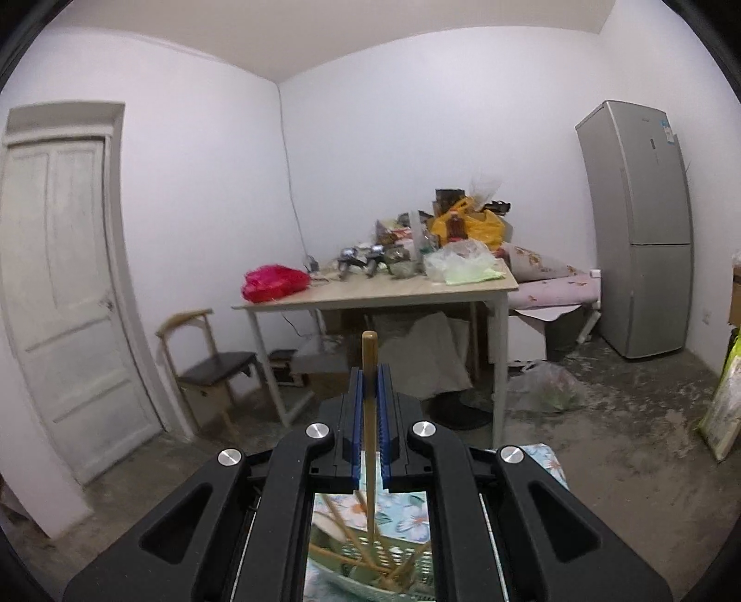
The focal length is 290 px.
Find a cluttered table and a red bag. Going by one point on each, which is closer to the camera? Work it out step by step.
Cluttered table: pixel (370, 297), depth ≈ 100.0 cm
Red bag: pixel (273, 283), depth ≈ 118.9 cm
Comparison: 100.0 < 118.9
Closer: cluttered table
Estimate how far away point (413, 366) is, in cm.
148.1
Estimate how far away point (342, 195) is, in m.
2.289
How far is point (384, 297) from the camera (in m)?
0.979
